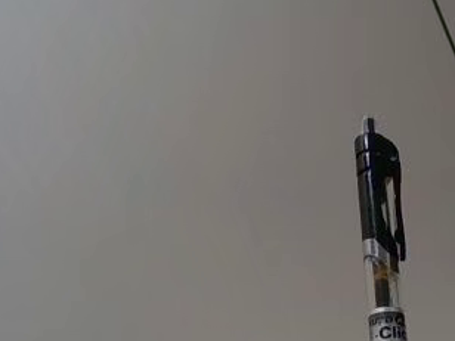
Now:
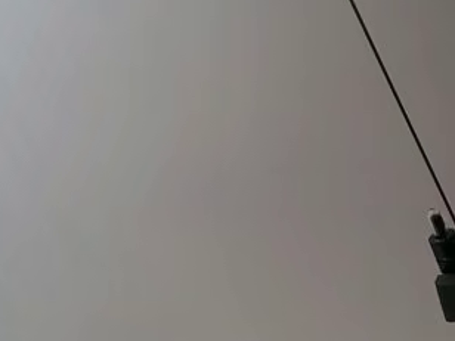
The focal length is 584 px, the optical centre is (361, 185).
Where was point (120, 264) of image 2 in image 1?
[170, 152]
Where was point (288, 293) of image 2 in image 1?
[334, 191]
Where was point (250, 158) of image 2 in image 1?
[301, 51]
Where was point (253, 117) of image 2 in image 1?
[306, 7]
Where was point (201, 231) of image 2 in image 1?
[250, 123]
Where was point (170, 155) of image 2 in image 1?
[220, 43]
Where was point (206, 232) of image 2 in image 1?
[254, 125]
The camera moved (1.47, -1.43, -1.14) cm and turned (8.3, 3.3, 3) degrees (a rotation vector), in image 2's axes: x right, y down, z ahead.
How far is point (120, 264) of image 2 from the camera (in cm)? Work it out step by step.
Match in image 1: (170, 152)
Lens distortion: small
Corrected for the turn = (170, 152) rotated by (-8.3, -3.3, -3) degrees = (132, 248)
Disparity in y = 248 - 264 = -16 px
Pixels from centre = 248 - 185 = 63 px
Depth = (focal length × move down - pixels from centre × move ahead) / disparity = (584 × (-1.43) - 63 × (-1.14)) / (-16) = (-835.12 - (-71.82)) / (-16) = -763.3 / (-16) = 47.7 cm
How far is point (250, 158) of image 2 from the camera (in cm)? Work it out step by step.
Match in image 1: (301, 51)
Lens distortion: small
Corrected for the turn = (301, 51) rotated by (-8.3, -3.3, -3) degrees = (264, 141)
Disparity in y = 141 - 158 = -17 px
Pixels from centre = 141 - 185 = -44 px
Depth = (focal length × move down - pixels from centre × move ahead) / disparity = (584 × (-1.43) - (-44) × (-1.14)) / (-17) = (-835.12 - 50.16) / (-17) = -885.28 / (-17) = 52.1 cm
